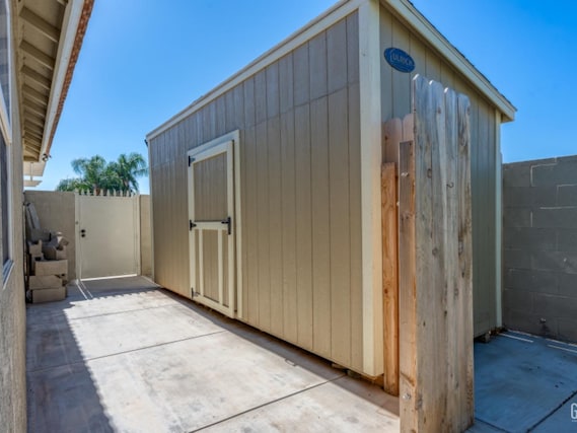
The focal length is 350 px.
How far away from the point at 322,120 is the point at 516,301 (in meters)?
2.74

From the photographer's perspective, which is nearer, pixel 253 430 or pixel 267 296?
pixel 253 430

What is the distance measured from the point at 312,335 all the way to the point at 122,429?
149cm

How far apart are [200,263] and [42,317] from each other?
1.97 meters

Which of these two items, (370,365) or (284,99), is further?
(284,99)

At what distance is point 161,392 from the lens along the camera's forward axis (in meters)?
2.36

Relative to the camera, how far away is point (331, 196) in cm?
271

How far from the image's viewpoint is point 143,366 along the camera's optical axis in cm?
278

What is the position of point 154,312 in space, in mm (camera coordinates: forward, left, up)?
(4440, 1721, -1237)

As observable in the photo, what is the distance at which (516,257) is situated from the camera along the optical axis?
355 centimetres

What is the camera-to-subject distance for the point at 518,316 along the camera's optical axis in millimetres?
3542

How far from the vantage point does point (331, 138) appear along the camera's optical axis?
2.70 m

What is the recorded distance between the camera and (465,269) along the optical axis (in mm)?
2037

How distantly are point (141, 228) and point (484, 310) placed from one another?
6.61 m

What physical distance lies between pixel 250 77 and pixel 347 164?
64.0 inches

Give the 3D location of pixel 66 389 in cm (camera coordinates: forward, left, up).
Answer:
(239, 154, -120)

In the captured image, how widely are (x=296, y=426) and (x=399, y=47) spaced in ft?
8.64

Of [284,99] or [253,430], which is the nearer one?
[253,430]

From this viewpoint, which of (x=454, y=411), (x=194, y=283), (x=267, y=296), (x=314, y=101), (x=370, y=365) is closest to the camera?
(x=454, y=411)

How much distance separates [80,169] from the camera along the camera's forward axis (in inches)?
756

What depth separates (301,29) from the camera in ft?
9.43

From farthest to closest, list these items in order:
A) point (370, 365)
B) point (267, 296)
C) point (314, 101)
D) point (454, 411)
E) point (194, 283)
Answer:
point (194, 283) > point (267, 296) > point (314, 101) > point (370, 365) > point (454, 411)

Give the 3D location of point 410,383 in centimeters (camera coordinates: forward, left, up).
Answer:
(175, -61, -84)
